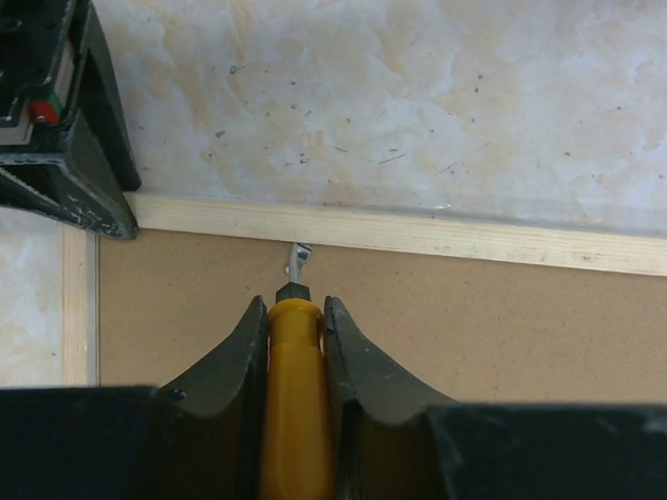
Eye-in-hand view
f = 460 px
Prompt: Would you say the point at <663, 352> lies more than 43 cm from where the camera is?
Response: No.

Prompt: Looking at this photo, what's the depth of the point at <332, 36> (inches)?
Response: Approx. 8.0 in.

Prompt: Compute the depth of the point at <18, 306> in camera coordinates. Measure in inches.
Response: Approx. 9.1 in.

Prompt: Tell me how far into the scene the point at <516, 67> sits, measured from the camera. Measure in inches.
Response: Approx. 7.9 in.

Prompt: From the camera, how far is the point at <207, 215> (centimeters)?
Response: Approx. 20.5 cm.

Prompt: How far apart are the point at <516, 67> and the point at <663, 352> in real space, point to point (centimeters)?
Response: Approx. 14.0 cm.

